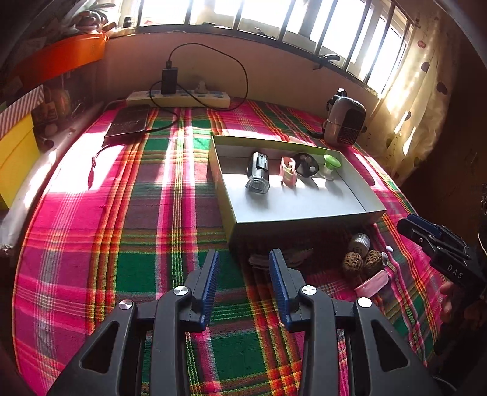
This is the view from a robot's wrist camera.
Prompt: The dark phone at pixel (129, 123) needs to end up where the small heater at pixel (345, 122) is; how far left/right, up/down and forward/back should it go by the camera's axes? (Unit: cm)
Response: 44.7 cm right, 5.1 cm up and 9.7 cm forward

Prompt: Across the image, toward the silver jar, which way does the small torch need to go? Left or right?
Response: Right

Prompt: In this photo, would you say the silver jar is down or up from the dark phone?
Response: Down

